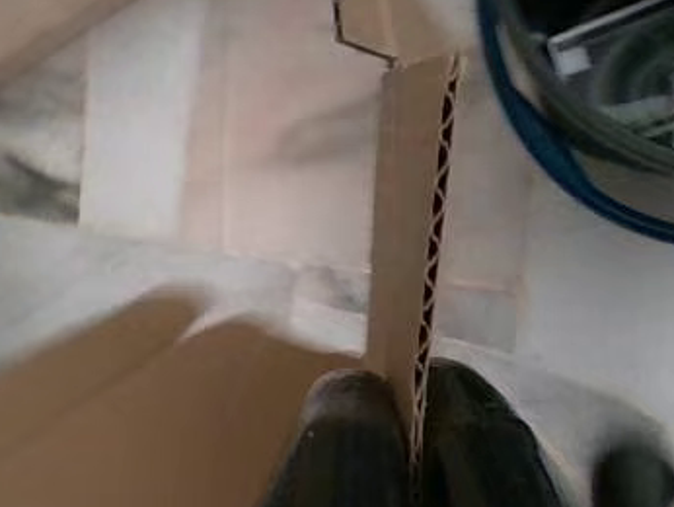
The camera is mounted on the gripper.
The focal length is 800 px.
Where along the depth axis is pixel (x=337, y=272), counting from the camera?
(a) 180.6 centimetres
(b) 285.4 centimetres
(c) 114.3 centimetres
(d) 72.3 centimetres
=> (d) 72.3 centimetres
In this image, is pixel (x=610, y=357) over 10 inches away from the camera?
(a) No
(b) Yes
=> (b) Yes
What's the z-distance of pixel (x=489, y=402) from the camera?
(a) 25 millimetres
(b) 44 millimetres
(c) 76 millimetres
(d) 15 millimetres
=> (c) 76 millimetres
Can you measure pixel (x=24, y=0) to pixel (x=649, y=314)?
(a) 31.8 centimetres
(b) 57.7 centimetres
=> (b) 57.7 centimetres
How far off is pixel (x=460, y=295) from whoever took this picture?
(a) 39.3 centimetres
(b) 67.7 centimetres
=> (b) 67.7 centimetres
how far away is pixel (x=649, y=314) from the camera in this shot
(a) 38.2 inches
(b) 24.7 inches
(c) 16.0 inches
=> (b) 24.7 inches
